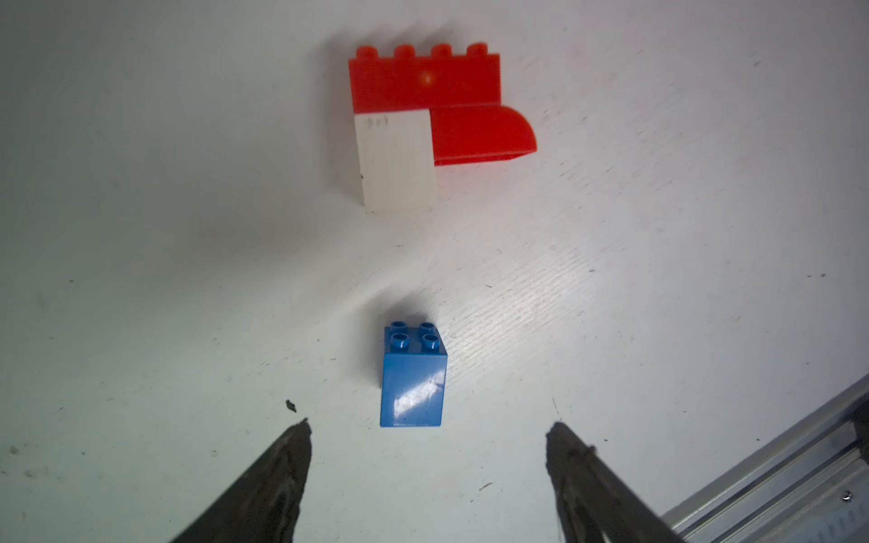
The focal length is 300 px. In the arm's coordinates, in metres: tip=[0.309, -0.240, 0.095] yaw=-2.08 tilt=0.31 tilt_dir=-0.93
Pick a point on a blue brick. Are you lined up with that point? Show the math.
Blue brick: at (413, 376)
Going straight down, the gripper lands at: (415, 358)
Offset right in the picture ≈ -0.002 m
Offset up in the picture ≈ -0.009 m
Picture right, in the arm's axes = (cos(yaw), sin(yaw)) = (cos(-2.08), sin(-2.08)) = (-0.487, -0.873)
Picture up, in the arm's axes = (-sin(yaw), cos(yaw)) = (0.873, -0.487)
Move = offset right · picture right + offset up · picture up = -0.002 · (-0.487, -0.873) + (-0.009) · (0.873, -0.487) = (-0.007, 0.006) m
Target = tip + move = (0.309, -0.240) + (-0.007, 0.006) = (0.302, -0.234) m
Distance to move = √((-0.007)² + 0.006²) = 0.009 m
Lined up (within 0.02 m)? 0.009 < 0.02, so yes
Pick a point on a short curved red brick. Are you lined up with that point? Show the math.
Short curved red brick: at (480, 136)
Going straight down, the gripper lands at: (415, 358)
Offset right in the picture ≈ 0.030 m
Offset up in the picture ≈ 0.096 m
Picture right, in the arm's axes = (cos(yaw), sin(yaw)) = (cos(-2.08), sin(-2.08)) = (-0.487, -0.873)
Picture up, in the arm's axes = (-sin(yaw), cos(yaw)) = (0.873, -0.487)
Move = offset right · picture right + offset up · picture up = 0.030 · (-0.487, -0.873) + 0.096 · (0.873, -0.487) = (0.069, -0.073) m
Target = tip + move = (0.309, -0.240) + (0.069, -0.073) = (0.378, -0.313) m
Distance to move = √(0.069² + (-0.073)²) = 0.100 m
Lined up (within 0.02 m)? 0.100 ≥ 0.02, so no
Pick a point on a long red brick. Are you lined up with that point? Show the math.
Long red brick: at (424, 82)
Going straight down, the gripper lands at: (415, 358)
Offset right in the picture ≈ 0.005 m
Offset up in the picture ≈ 0.115 m
Picture right, in the arm's axes = (cos(yaw), sin(yaw)) = (cos(-2.08), sin(-2.08)) = (-0.487, -0.873)
Picture up, in the arm's axes = (-sin(yaw), cos(yaw)) = (0.873, -0.487)
Move = offset right · picture right + offset up · picture up = 0.005 · (-0.487, -0.873) + 0.115 · (0.873, -0.487) = (0.098, -0.060) m
Target = tip + move = (0.309, -0.240) + (0.098, -0.060) = (0.407, -0.300) m
Distance to move = √(0.098² + (-0.060)²) = 0.115 m
Lined up (within 0.02 m)? 0.115 ≥ 0.02, so no
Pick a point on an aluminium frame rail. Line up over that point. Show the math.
Aluminium frame rail: at (775, 485)
Going straight down, the gripper lands at: (415, 358)
Offset right in the picture ≈ 0.301 m
Offset up in the picture ≈ -0.147 m
Picture right, in the arm's axes = (cos(yaw), sin(yaw)) = (cos(-2.08), sin(-2.08)) = (-0.487, -0.873)
Picture up, in the arm's axes = (-sin(yaw), cos(yaw)) = (0.873, -0.487)
Move = offset right · picture right + offset up · picture up = 0.301 · (-0.487, -0.873) + (-0.147) · (0.873, -0.487) = (-0.275, -0.191) m
Target = tip + move = (0.309, -0.240) + (-0.275, -0.191) = (0.034, -0.431) m
Distance to move = √((-0.275)² + (-0.191)²) = 0.335 m
Lined up already (within 0.02 m)? 0.335 ≥ 0.02, so no
